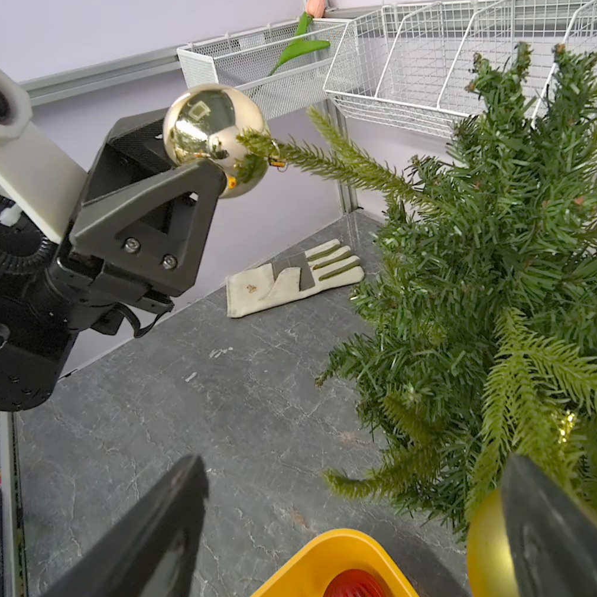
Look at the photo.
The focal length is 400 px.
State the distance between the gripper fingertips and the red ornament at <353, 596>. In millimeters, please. Close to 307 mm.
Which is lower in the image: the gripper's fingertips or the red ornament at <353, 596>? The red ornament at <353, 596> is lower in the image.
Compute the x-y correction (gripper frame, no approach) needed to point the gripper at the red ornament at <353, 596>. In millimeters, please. Shift 1 mm right and 286 mm down.
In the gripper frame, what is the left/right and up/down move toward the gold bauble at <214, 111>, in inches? It's 2.7 in left and 2.4 in up.
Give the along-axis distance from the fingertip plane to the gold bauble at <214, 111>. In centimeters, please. 14.2 cm.
